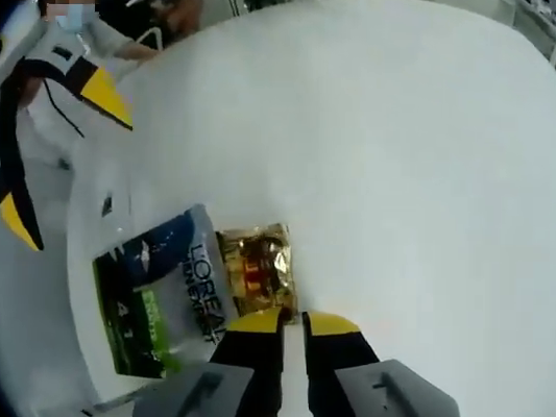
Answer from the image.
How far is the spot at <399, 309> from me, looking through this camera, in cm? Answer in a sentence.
Seen from the camera, the spot at <399, 309> lies at a depth of 10.8 cm.

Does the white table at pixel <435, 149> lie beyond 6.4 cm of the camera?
Yes.

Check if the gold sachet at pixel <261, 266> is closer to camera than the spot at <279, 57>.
Yes.

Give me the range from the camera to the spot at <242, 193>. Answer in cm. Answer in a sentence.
The spot at <242, 193> has a depth from the camera of 15.1 cm.

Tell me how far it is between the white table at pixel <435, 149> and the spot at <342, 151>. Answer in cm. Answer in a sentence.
The distance separating the white table at pixel <435, 149> and the spot at <342, 151> is roughly 7.4 cm.

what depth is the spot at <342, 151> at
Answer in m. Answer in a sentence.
The spot at <342, 151> has a depth from the camera of 0.145 m.

